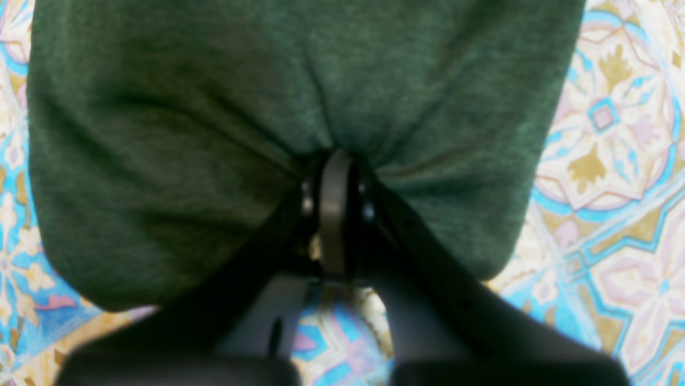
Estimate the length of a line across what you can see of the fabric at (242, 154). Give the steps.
Actual span ~ 21.2 cm
Opposite edges: (30, 154), (539, 154)
Span in the image = 539 - 30 = 509 px
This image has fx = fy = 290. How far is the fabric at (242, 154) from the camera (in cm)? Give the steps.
Distance from the camera = focal length * actual span / span in the image = 290 * 21.2 / 509 = 12.1 cm
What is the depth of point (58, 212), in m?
0.127
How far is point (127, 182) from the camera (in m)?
0.124
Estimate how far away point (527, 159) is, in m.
0.113
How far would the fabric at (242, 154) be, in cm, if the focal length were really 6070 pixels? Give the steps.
Distance from the camera = focal length * actual span / span in the image = 6070 * 21.2 / 509 = 252.8 cm
